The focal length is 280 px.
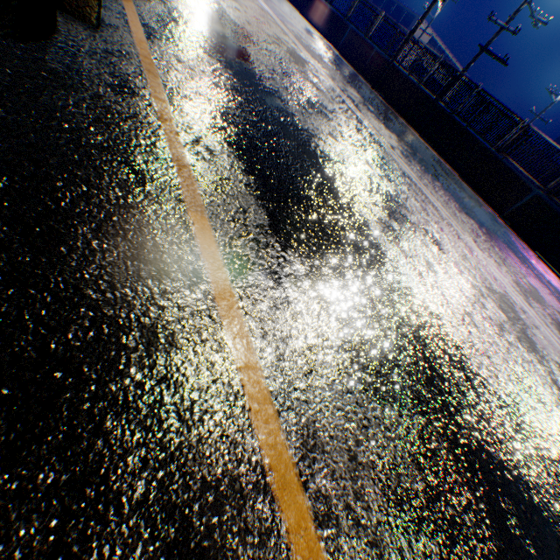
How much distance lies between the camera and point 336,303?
2082 millimetres

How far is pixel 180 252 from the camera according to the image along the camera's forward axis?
1.59 metres

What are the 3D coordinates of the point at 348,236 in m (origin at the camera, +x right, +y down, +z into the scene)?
(0.70, -0.44, 2.85)

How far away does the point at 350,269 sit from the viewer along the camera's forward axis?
2.49 m

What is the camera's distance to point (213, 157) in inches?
93.4

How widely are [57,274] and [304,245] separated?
64.1 inches

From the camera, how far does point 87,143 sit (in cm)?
170

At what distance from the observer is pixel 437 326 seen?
8.95ft

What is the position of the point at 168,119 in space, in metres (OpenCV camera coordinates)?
(-0.94, -1.35, 2.35)

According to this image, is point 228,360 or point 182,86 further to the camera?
point 182,86

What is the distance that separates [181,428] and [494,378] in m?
2.99

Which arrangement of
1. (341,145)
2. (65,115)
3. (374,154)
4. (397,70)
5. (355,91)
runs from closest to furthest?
(65,115) → (341,145) → (374,154) → (355,91) → (397,70)

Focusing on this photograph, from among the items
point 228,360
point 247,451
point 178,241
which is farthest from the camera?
point 178,241

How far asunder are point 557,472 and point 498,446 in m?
0.79

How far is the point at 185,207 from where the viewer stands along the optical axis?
5.98 feet

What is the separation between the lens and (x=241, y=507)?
3.40ft

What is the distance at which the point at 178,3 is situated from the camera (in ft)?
15.2

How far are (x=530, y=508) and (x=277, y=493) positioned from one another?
6.47 feet

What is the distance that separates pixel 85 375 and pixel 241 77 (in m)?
4.49

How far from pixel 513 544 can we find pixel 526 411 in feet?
4.82

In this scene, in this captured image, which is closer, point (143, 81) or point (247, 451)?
point (247, 451)

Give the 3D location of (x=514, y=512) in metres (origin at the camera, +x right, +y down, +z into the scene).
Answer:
(1.48, 1.47, 1.78)

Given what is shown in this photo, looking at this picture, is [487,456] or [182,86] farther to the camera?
[182,86]
